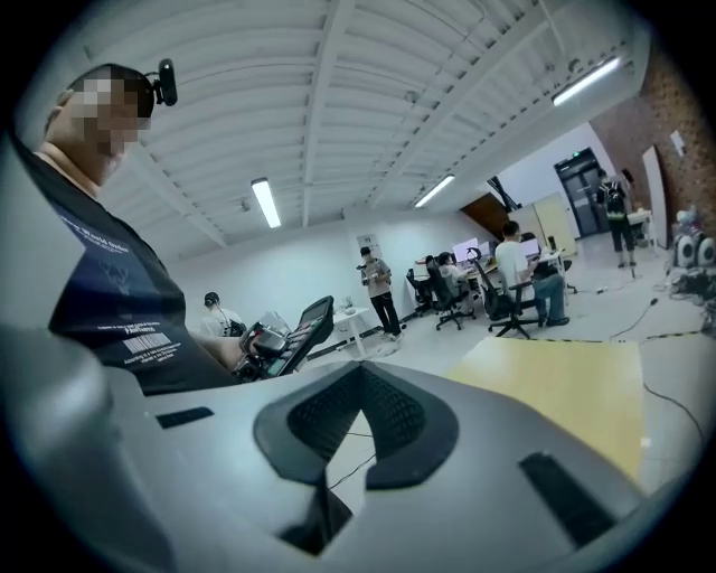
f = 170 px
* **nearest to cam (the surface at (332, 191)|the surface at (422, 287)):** The surface at (332, 191).
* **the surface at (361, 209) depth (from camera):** 3.81 metres.
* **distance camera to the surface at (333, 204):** 3.34 metres.
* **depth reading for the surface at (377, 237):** 3.79 metres.
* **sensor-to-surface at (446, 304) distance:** 2.39 metres.
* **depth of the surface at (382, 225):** 3.90 metres.
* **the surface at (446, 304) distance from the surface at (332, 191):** 2.76 metres.
